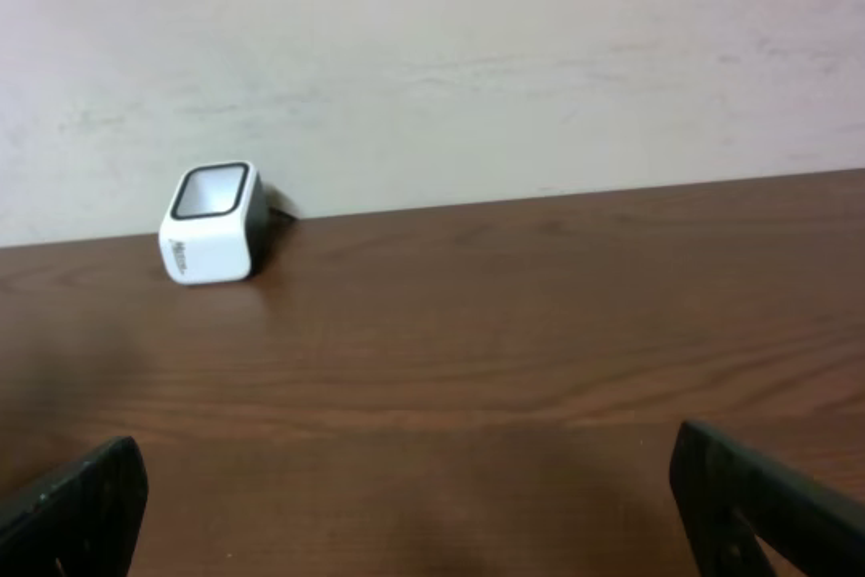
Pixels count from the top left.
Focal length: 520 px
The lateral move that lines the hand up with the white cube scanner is 6.8 in left.
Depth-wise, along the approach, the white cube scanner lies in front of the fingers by 14.9 in.
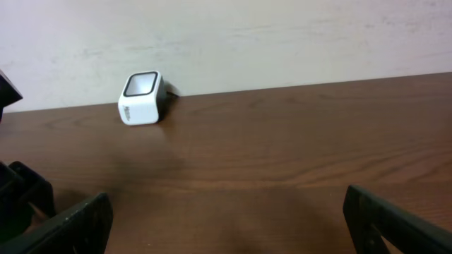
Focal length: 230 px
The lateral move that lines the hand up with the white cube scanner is 6.8 in left.
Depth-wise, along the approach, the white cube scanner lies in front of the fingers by 15.4 in.
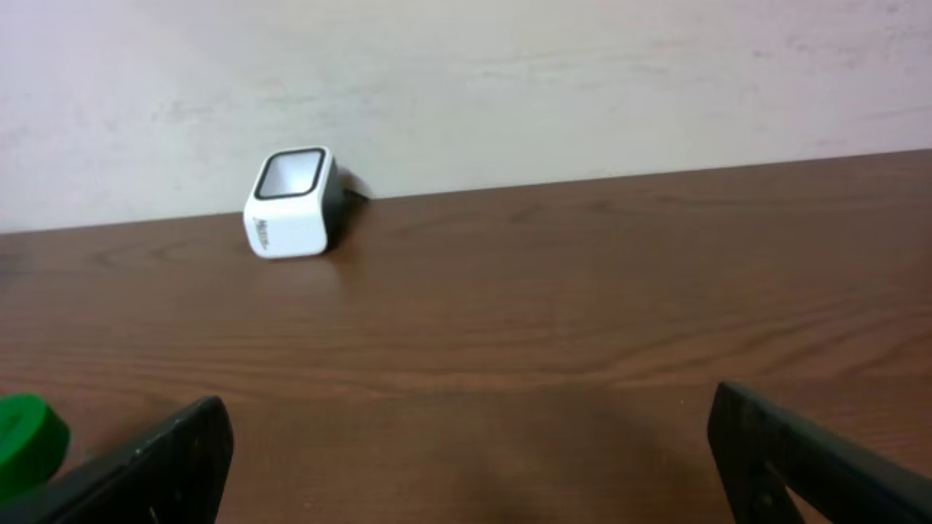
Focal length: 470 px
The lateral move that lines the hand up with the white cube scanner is 6.8 in left.
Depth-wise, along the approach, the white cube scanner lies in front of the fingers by 14.9 in.
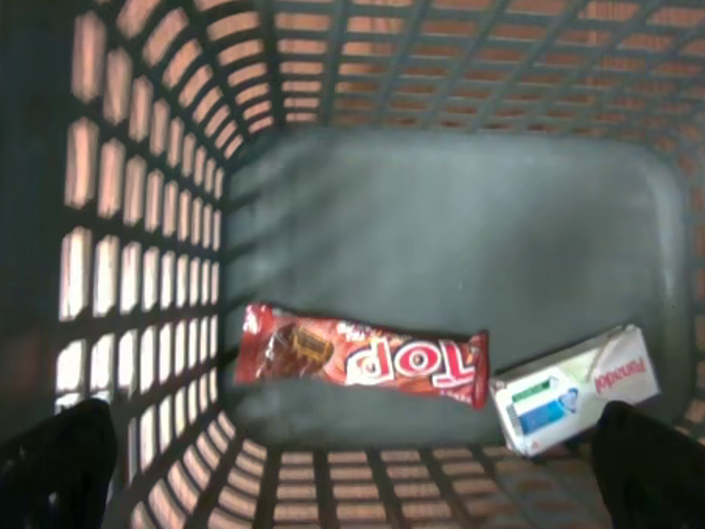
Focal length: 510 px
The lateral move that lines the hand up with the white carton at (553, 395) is 5.4 in right.
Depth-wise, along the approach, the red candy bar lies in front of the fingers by 8.3 in.
